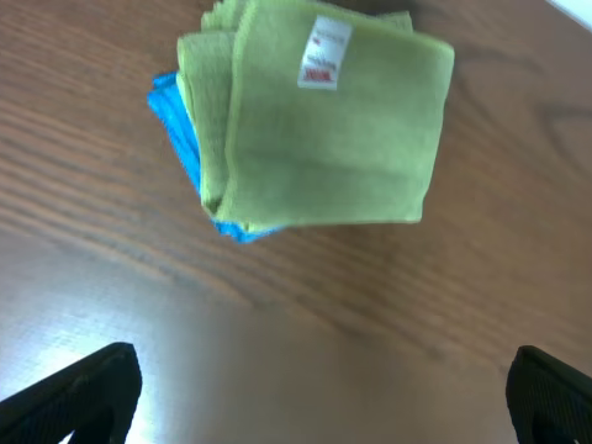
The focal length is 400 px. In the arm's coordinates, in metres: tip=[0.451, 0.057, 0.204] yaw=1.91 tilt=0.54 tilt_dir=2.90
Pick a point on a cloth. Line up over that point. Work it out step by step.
Cloth: at (332, 149)
Going straight down, the gripper lands at: (229, 264)
Offset right in the picture ≈ 0.049 m
Offset up in the picture ≈ 0.074 m
Picture right, in the arm's axes = (cos(yaw), sin(yaw)) = (cos(1.91), sin(1.91)) = (-0.333, 0.943)
Picture up, in the arm's axes = (-sin(yaw), cos(yaw)) = (-0.943, -0.333)
Move = offset right × picture right + offset up × picture up = 0.049 × (-0.333, 0.943) + 0.074 × (-0.943, -0.333) = (-0.086, 0.022) m
Goal = tip + move = (0.451, 0.057) + (-0.086, 0.022) = (0.365, 0.079) m
Distance to move = √((-0.086)² + 0.022²) = 0.089 m
Already lined up (within 0.02 m)? 0.089 ≥ 0.02, so no
